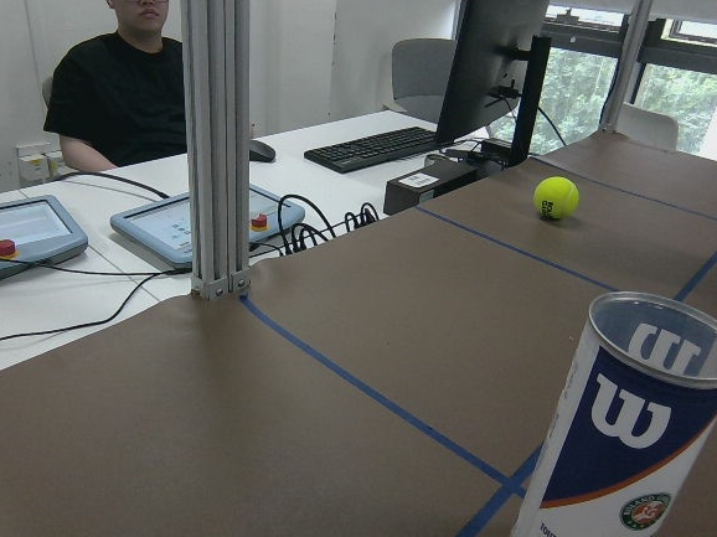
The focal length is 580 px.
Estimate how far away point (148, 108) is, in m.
1.620
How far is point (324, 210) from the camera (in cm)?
117.7
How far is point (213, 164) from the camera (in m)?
0.605
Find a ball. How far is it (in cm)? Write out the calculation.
Position in the image: (557, 196)
Edges: (534, 197), (578, 197)
Size in the image = 578 - 534 = 44 px
Real size ≈ 6.8 cm
Depth = focal length · real size / size in the image = 580 · 6.8 / 44 = 89.6 cm
